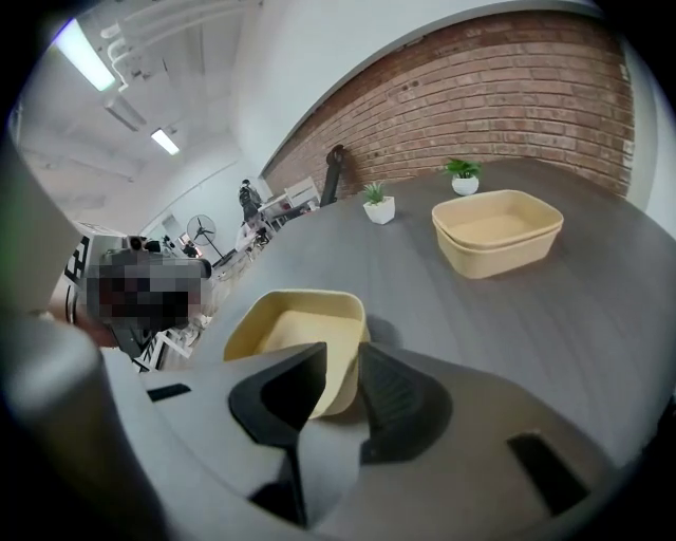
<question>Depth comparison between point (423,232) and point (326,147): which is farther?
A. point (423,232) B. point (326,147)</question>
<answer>B</answer>
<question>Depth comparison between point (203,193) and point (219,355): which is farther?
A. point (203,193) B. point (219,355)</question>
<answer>A</answer>
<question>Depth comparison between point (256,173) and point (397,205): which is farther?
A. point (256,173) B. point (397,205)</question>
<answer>A</answer>
